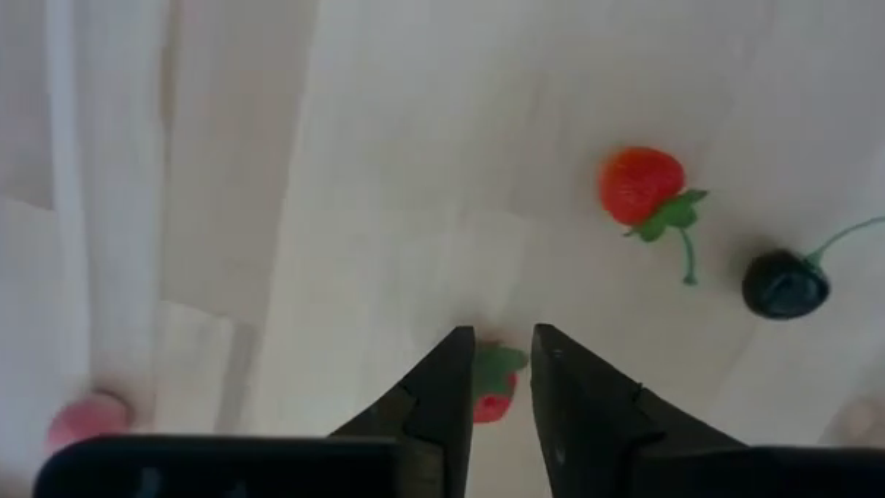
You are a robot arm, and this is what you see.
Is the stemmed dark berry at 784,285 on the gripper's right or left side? right
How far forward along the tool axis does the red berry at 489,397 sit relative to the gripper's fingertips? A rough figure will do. 2 inches
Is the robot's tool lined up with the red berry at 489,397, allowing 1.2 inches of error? no
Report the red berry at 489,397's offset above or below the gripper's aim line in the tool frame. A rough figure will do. down by 2 inches
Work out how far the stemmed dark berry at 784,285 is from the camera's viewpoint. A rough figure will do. 6 inches
